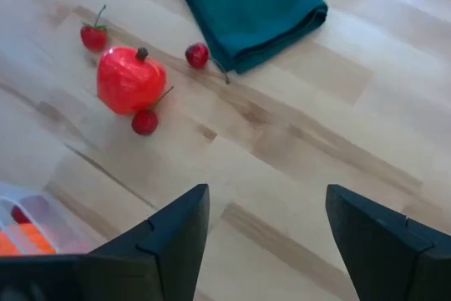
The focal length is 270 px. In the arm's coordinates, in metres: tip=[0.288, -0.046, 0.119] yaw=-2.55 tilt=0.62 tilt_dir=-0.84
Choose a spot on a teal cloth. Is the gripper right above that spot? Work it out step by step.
Teal cloth: at (249, 28)
Spot straight below the gripper: (277, 210)
Offset right in the image ≈ -0.024 m
Offset up in the image ≈ 0.175 m
Image right, in the arm's axes = (cos(yaw), sin(yaw)) = (cos(-2.55), sin(-2.55)) = (-0.830, -0.558)
Image up, in the arm's axes = (-sin(yaw), cos(yaw)) = (0.558, -0.830)
Move = offset right · image right + offset up · image up = -0.024 · (-0.830, -0.558) + 0.175 · (0.558, -0.830) = (0.118, -0.132) m
Goal = tip + move = (0.288, -0.046) + (0.118, -0.132) = (0.406, -0.178) m
Distance to move = √(0.118² + (-0.132)²) = 0.177 m
Lined up (within 0.02 m)? 0.177 ≥ 0.02, so no
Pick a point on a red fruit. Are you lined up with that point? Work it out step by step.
Red fruit: at (145, 118)
Spot straight below the gripper: (277, 210)
Offset right in the image ≈ -0.118 m
Offset up in the image ≈ 0.081 m
Image right, in the arm's axes = (cos(yaw), sin(yaw)) = (cos(-2.55), sin(-2.55)) = (-0.830, -0.558)
Image up, in the arm's axes = (-sin(yaw), cos(yaw)) = (0.558, -0.830)
Move = offset right · image right + offset up · image up = -0.118 · (-0.830, -0.558) + 0.081 · (0.558, -0.830) = (0.143, -0.001) m
Goal = tip + move = (0.288, -0.046) + (0.143, -0.001) = (0.431, -0.047) m
Distance to move = √(0.143² + (-0.001)²) = 0.143 m
Lined up (within 0.02 m)? 0.143 ≥ 0.02, so no
